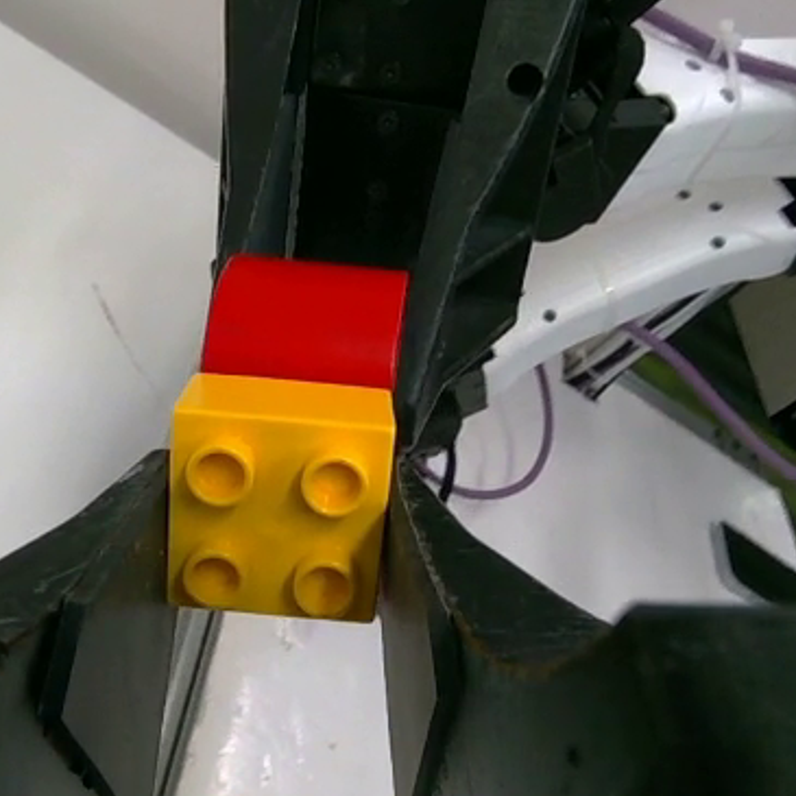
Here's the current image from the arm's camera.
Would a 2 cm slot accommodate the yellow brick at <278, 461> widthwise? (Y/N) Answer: N
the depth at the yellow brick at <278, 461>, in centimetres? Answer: ~12 cm
